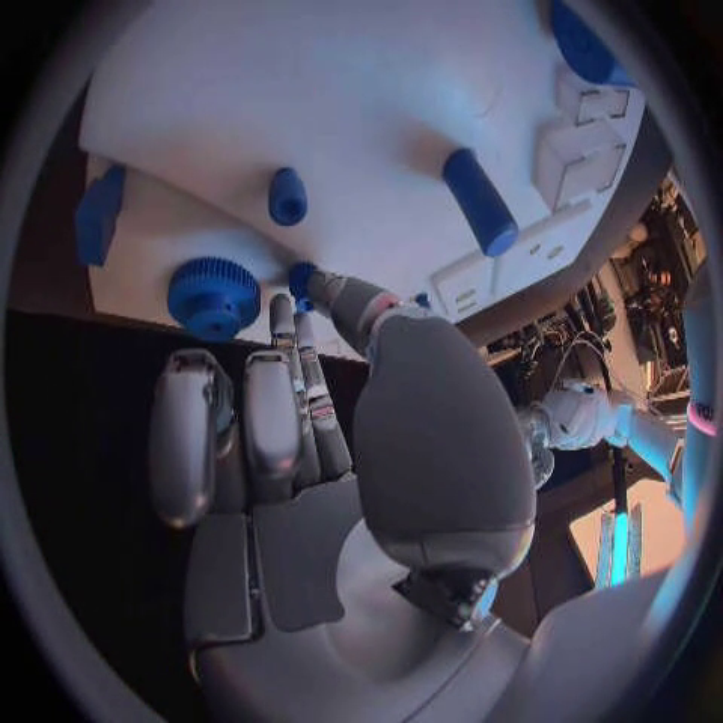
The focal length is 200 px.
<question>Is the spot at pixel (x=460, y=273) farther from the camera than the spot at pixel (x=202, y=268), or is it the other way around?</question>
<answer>Between the spot at pixel (x=460, y=273) and the spot at pixel (x=202, y=268), the greater distance from the camera belongs to the spot at pixel (x=460, y=273).</answer>
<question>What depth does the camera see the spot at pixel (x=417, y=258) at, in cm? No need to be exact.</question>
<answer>The depth at the spot at pixel (x=417, y=258) is 13 centimetres.</answer>
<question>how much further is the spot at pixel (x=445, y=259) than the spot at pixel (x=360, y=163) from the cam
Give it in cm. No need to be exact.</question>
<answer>Taking the spot at pixel (x=360, y=163) as the reference, the spot at pixel (x=445, y=259) is farther away by 8 centimetres.</answer>
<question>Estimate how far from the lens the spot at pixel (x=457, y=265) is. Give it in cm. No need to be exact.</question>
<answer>The camera sees the spot at pixel (x=457, y=265) at a depth of 15 centimetres.</answer>
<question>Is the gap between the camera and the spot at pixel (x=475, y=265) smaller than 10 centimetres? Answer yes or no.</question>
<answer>No</answer>
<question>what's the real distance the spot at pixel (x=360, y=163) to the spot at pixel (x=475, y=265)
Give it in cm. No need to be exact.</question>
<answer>The estimated distance from the spot at pixel (x=475, y=265) to the spot at pixel (x=360, y=163) is 13 centimetres.</answer>
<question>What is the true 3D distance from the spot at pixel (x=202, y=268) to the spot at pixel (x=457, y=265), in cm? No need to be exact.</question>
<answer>The segment joining the spot at pixel (x=202, y=268) and the spot at pixel (x=457, y=265) has a length of 18 centimetres.</answer>
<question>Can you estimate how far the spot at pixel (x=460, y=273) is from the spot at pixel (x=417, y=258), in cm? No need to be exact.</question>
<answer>A string stretched from the spot at pixel (x=417, y=258) to the spot at pixel (x=460, y=273) would measure 5 centimetres.</answer>
